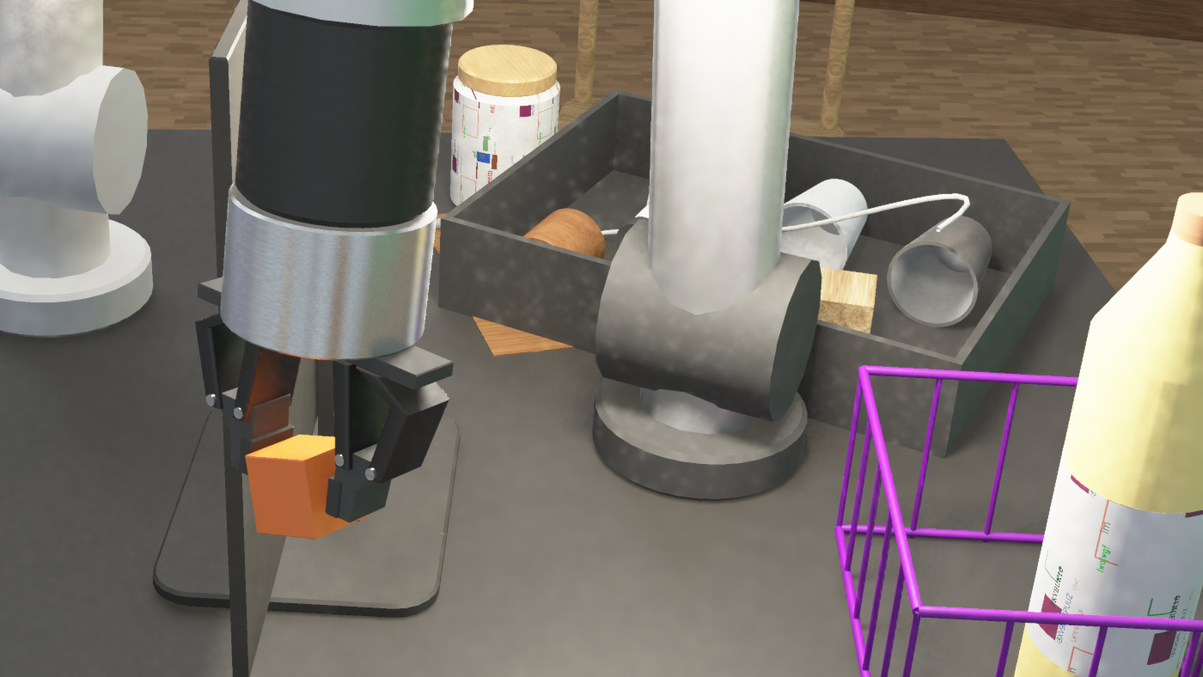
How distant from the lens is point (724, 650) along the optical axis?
1127mm

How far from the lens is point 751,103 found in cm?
112.7

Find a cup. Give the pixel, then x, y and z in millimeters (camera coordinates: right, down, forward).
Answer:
(940, 273), at (268, -51, 1528)

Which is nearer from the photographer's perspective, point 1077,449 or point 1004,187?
point 1077,449

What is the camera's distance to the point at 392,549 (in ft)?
3.85

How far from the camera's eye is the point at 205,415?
1.31m

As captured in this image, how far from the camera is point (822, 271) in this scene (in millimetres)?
1435

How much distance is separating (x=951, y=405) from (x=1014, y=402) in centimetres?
11.7

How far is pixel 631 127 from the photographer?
1667 mm

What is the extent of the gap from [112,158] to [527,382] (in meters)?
0.33

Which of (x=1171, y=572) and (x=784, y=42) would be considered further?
(x=784, y=42)

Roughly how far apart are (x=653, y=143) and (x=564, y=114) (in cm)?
176.7

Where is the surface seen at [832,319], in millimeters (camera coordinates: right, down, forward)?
(168, -14, 1402)

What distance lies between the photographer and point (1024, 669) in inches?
43.31

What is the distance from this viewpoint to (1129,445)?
990 millimetres

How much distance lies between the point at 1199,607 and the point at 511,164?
0.65 meters

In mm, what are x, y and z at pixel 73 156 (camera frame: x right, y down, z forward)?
(-363, -125, 1325)
